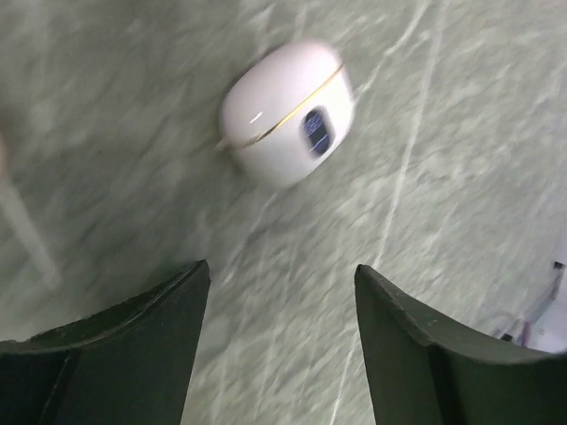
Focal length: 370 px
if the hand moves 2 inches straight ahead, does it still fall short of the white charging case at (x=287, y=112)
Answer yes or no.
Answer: no
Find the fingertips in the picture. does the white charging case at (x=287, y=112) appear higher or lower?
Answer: higher
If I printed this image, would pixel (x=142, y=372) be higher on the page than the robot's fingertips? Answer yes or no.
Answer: no
